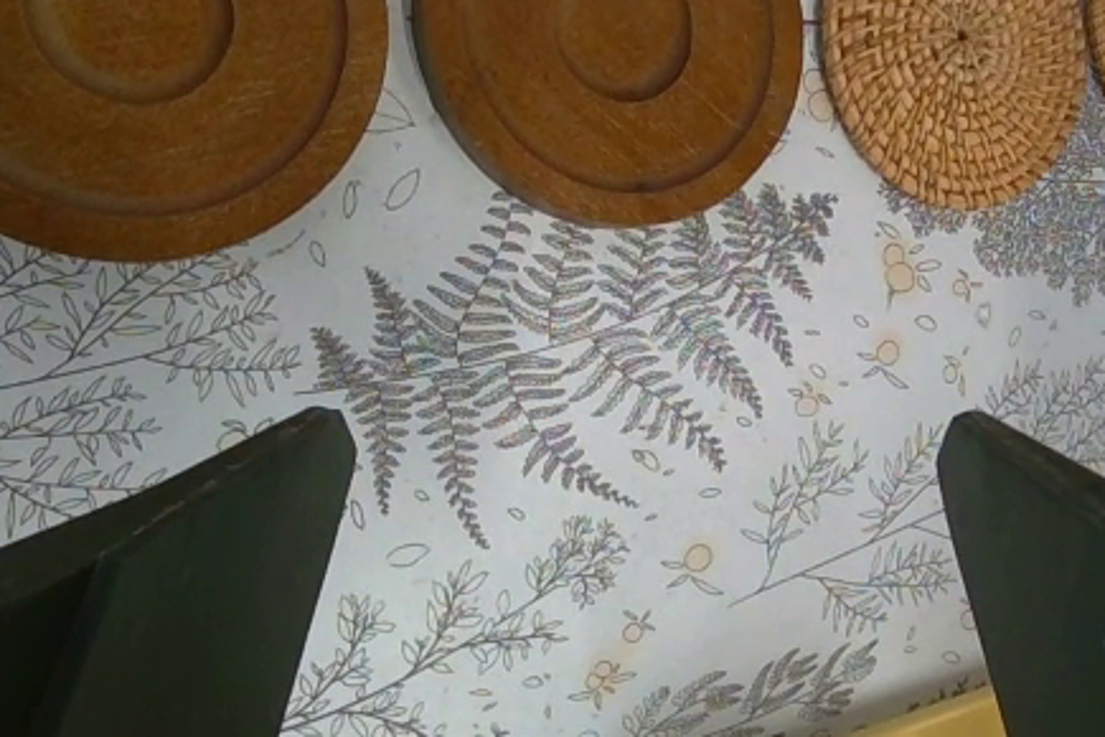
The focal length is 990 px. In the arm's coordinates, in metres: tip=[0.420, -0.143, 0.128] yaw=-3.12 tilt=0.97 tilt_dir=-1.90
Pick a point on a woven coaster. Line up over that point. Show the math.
Woven coaster: at (956, 67)
Going straight down, the gripper lands at: (448, 385)
Error right in the image ~ 0.158 m
Error up in the image ~ 0.098 m
Image right, in the arm's axes = (cos(yaw), sin(yaw)) = (cos(-3.12), sin(-3.12)) = (-1.000, -0.022)
Image up, in the arm's axes = (-sin(yaw), cos(yaw)) = (0.022, -1.000)
Move = error right * image right + error up * image up = 0.158 * (-1.000, -0.022) + 0.098 * (0.022, -1.000) = (-0.156, -0.101) m
Goal = tip + move = (0.420, -0.143) + (-0.156, -0.101) = (0.264, -0.244) m
Length of the move = sqrt((-0.156)**2 + (-0.101)**2) = 0.186 m
Lined up to begin with (within 0.02 m)? 0.186 >= 0.02, so no
